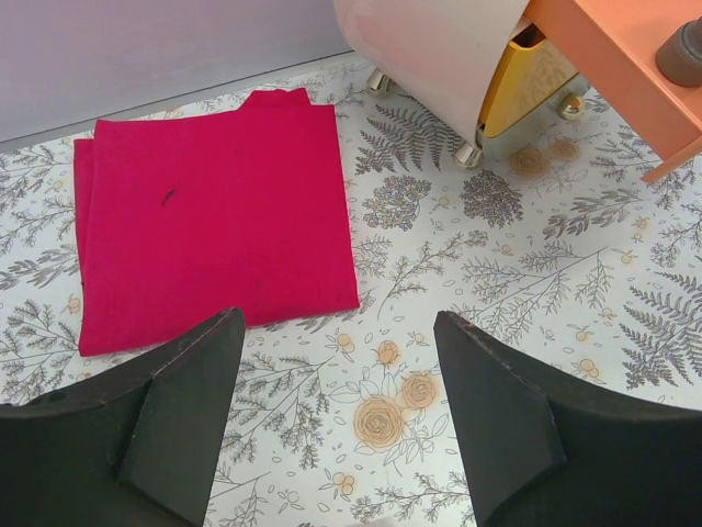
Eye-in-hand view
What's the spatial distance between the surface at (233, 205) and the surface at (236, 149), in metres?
0.062 metres

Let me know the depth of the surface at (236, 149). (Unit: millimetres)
417 millimetres

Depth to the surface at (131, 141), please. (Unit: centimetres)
41.9 centimetres

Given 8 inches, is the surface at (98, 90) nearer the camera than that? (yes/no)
No

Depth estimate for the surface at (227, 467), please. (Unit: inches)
13.1 inches

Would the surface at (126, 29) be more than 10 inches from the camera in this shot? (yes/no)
Yes

